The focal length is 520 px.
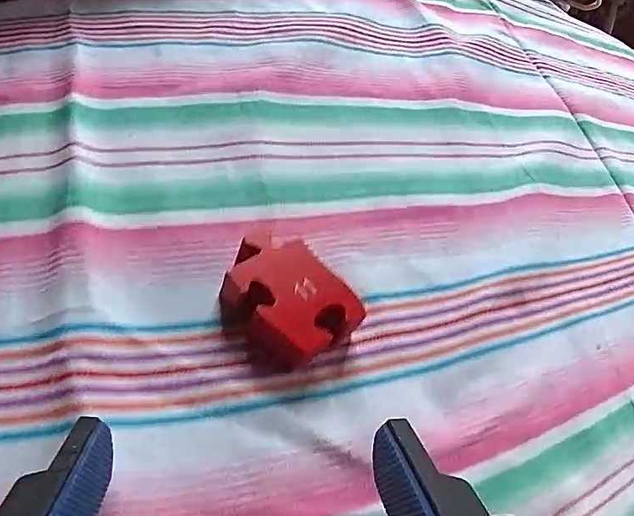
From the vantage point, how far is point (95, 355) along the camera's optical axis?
144 millimetres

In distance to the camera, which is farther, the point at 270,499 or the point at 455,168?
the point at 455,168

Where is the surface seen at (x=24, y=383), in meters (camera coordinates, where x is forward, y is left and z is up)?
(0.133, 0.086, -0.037)

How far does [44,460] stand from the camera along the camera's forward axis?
4.84 inches

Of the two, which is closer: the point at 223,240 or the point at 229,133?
the point at 223,240

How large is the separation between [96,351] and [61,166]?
78mm

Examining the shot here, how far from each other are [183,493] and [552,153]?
278 millimetres

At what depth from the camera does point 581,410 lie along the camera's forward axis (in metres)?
0.198

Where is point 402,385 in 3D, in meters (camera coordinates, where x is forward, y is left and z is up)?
(0.178, -0.031, -0.045)

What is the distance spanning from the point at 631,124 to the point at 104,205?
421 millimetres

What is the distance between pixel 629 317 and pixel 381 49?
0.681ft

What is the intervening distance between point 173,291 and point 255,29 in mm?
169

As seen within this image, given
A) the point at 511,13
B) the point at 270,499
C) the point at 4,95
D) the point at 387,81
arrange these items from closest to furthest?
1. the point at 270,499
2. the point at 4,95
3. the point at 387,81
4. the point at 511,13

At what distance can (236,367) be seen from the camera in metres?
0.161

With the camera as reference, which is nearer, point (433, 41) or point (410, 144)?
point (410, 144)

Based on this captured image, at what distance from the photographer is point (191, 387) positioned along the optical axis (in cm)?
15.2

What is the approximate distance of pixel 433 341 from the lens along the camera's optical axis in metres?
0.193

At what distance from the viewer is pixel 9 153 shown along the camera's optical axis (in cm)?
17.4

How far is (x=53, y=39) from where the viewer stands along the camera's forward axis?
21.5 cm

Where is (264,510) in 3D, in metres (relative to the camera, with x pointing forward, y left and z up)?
(0.138, 0.014, -0.074)

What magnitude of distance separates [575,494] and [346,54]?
0.247 metres

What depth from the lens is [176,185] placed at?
19.2 centimetres

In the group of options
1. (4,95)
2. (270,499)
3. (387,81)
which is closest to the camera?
(270,499)
